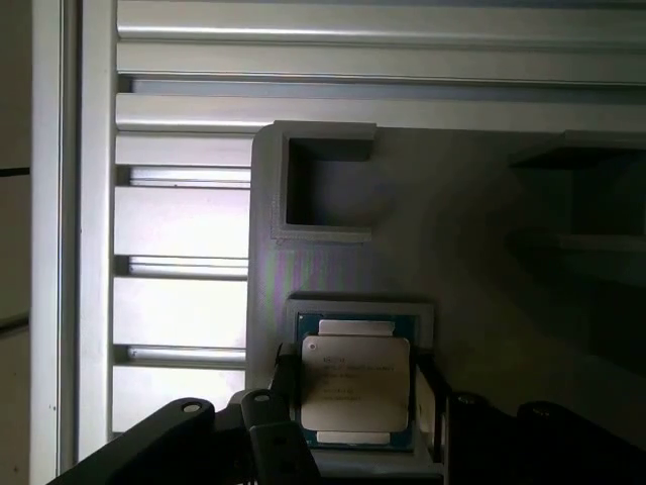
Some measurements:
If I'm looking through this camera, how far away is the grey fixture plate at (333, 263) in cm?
16.6 centimeters.
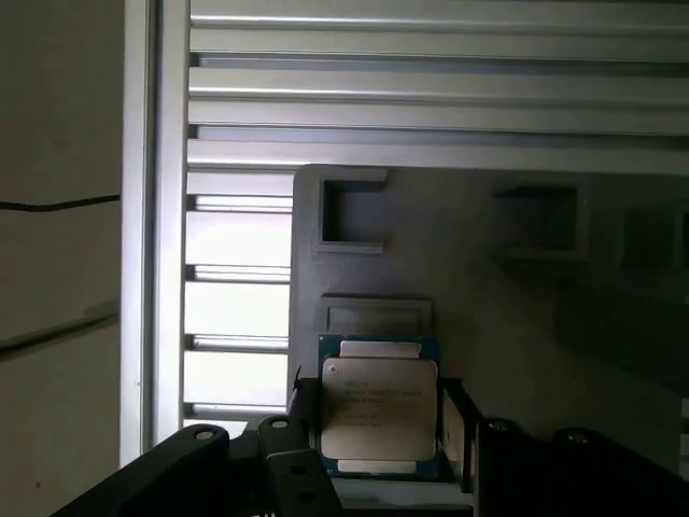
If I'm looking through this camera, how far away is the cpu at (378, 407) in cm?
15.4 centimeters.
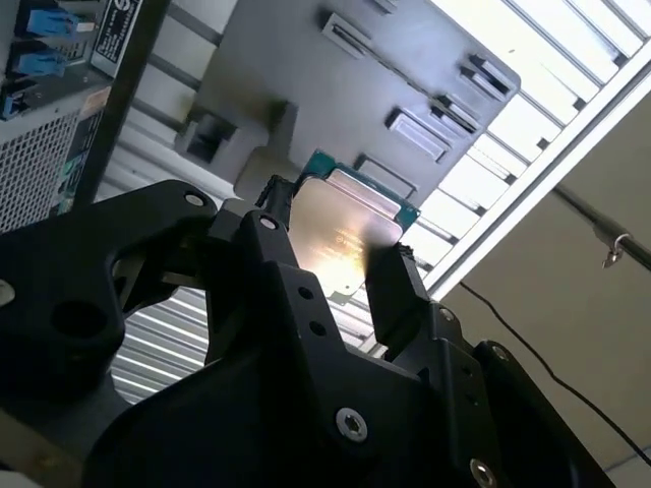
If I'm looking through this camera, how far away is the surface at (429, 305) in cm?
11.9 centimeters.
